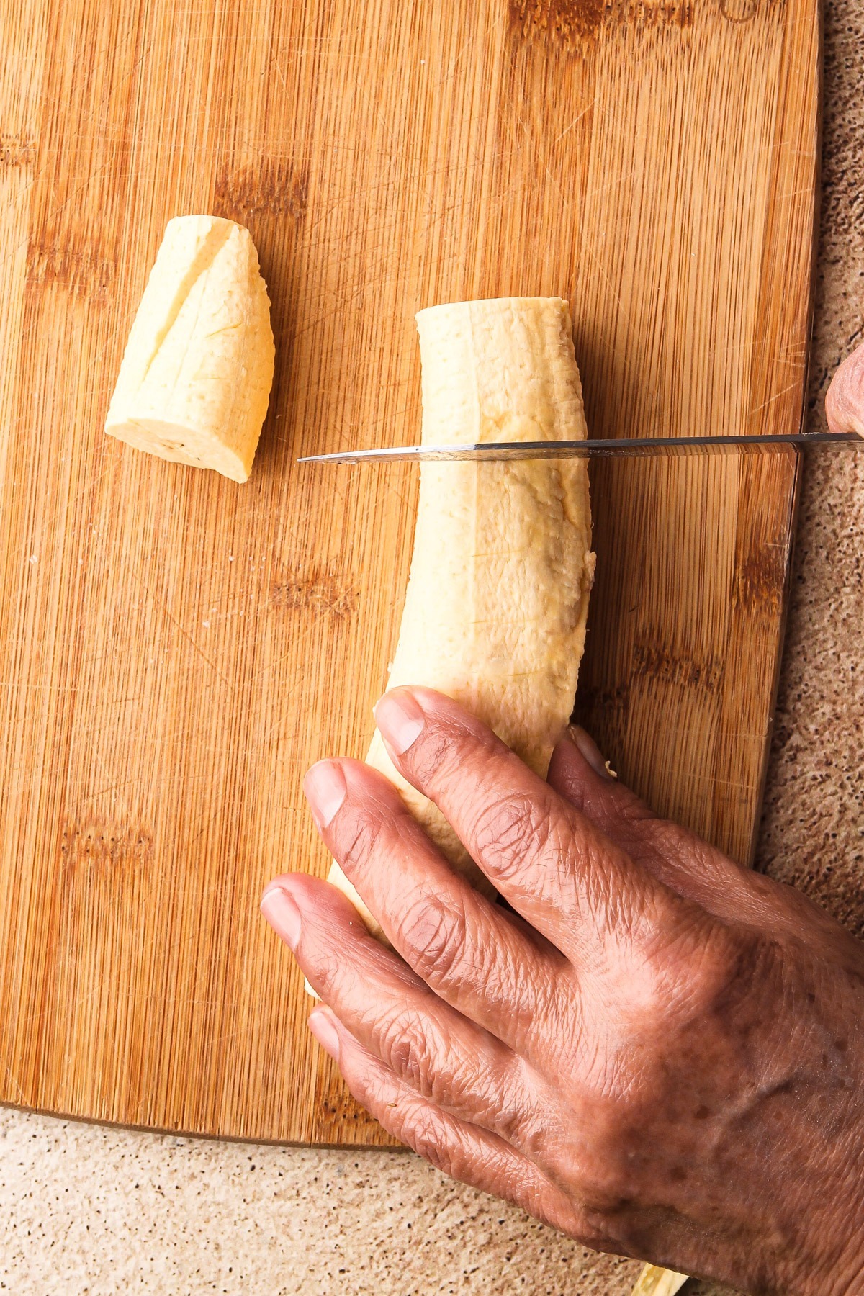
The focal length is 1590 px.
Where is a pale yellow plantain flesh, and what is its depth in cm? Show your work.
Location: (495, 541)
Edge pixels: (474, 878), (515, 297)
Size in the image = √((515 − 474)² + (878 − 297)²) = 582 px
Real size ≈ 13.9 cm
Depth = focal length × real size / size in the image = 1590 × 13.9 / 582 = 38.0 cm
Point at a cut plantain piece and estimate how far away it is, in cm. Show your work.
Location: (199, 351)
Edge pixels: (188, 463), (212, 217)
Size in the image = √((212 − 188)² + (463 − 217)²) = 247 px
Real size ≈ 6.2 cm
Depth = focal length × real size / size in the image = 1590 × 6.2 / 247 = 39.9 cm
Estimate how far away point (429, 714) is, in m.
0.371
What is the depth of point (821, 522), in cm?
41.2
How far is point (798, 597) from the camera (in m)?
0.413
